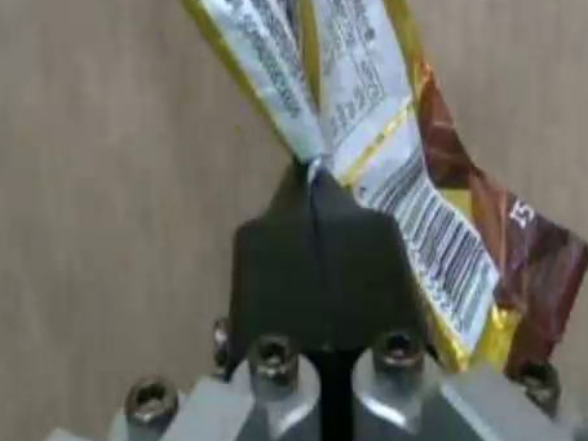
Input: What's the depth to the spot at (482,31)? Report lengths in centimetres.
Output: Estimated at 29.4 centimetres.
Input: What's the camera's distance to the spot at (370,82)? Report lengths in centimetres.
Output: Depth: 16.5 centimetres.
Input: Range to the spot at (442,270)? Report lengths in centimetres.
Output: It's 17.3 centimetres away.
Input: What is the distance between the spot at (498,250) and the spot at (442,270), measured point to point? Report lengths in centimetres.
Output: It comes to 1.9 centimetres.
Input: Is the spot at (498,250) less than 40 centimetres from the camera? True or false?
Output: true
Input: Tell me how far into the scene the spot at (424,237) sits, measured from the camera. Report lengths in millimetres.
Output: About 173 millimetres.
